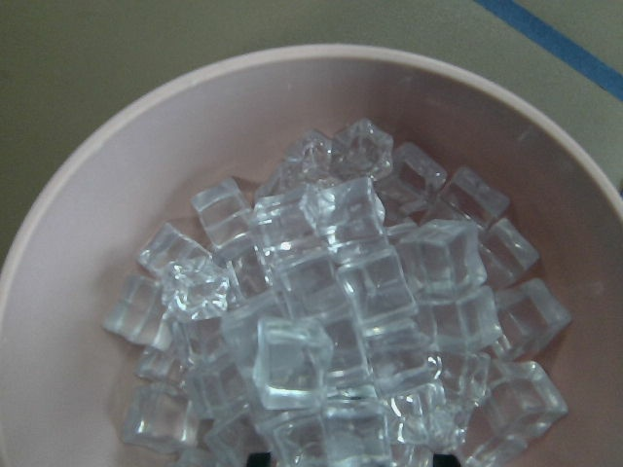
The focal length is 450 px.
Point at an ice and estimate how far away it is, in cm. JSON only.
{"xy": [531, 315], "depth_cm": 17.0}
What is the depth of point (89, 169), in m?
0.128
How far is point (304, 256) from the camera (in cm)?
16.7
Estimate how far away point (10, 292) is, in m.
0.128
